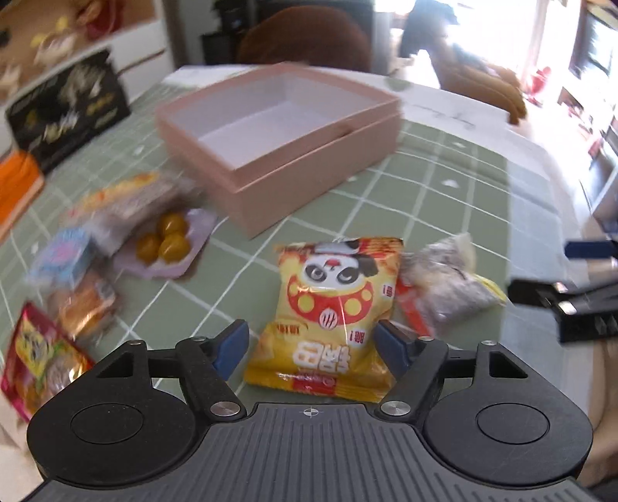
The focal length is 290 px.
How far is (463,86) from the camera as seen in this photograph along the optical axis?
138.4cm

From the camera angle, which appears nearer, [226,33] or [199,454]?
[199,454]

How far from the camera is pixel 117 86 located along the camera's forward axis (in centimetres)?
38.5

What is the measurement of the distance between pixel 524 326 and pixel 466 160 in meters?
0.208

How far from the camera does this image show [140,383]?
0.062m

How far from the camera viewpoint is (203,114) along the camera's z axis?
1.026ft

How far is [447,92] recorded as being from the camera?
1.293 feet

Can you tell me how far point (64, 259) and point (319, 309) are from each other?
20.6 cm

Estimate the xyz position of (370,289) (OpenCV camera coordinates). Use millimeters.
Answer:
(32, 17, 149)

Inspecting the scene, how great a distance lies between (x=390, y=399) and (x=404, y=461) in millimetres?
21

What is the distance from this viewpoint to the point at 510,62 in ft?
8.577

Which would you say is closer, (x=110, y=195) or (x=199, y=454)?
(x=199, y=454)

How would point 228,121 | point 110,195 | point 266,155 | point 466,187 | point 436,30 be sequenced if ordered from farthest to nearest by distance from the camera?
point 436,30
point 228,121
point 466,187
point 110,195
point 266,155

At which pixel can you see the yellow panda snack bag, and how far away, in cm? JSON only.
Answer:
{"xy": [336, 309], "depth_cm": 14.5}

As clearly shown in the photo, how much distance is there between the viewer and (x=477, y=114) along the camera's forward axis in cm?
36.5

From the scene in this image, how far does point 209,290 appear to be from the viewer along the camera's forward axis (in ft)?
0.640

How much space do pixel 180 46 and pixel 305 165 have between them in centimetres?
325.4

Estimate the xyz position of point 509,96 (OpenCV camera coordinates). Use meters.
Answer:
(1.204, -0.960, 1.233)
